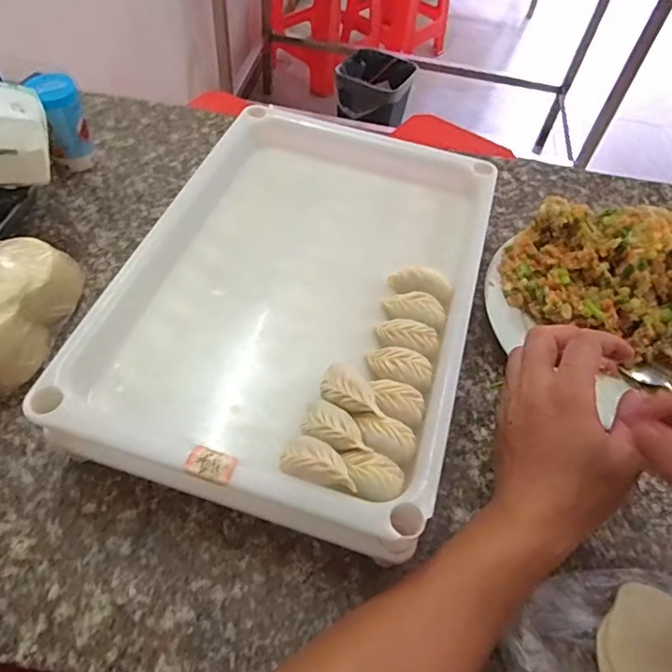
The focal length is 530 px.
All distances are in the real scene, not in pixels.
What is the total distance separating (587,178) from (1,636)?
716 millimetres

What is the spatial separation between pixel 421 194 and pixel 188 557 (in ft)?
1.250

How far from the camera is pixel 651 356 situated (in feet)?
1.525

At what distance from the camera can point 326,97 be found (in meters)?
2.016

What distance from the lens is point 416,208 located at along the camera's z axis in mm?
517

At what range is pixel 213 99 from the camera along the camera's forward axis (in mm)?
1248

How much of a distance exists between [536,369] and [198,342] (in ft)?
0.813

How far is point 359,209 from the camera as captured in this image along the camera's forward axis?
51.0cm

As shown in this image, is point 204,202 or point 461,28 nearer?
point 204,202

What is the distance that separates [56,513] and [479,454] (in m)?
0.317

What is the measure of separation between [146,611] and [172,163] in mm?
464

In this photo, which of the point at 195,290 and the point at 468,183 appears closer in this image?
the point at 195,290

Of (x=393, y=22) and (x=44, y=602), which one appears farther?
(x=393, y=22)

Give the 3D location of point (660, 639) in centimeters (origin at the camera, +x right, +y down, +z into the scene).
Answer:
(21.3, 20.0, 35.4)

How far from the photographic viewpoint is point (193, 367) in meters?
0.387

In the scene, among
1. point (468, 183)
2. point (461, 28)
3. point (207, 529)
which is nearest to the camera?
point (207, 529)

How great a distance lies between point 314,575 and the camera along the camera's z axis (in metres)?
0.366

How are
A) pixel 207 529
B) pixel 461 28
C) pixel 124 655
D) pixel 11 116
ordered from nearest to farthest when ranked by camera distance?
1. pixel 124 655
2. pixel 207 529
3. pixel 11 116
4. pixel 461 28

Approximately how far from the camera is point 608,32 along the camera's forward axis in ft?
5.017

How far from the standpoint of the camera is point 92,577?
352 millimetres

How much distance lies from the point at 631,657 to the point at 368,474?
0.686 feet

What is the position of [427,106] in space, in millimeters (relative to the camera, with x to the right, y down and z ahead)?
(381, -956, 2197)

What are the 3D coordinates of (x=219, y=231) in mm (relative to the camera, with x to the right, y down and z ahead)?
(-104, -94, 471)
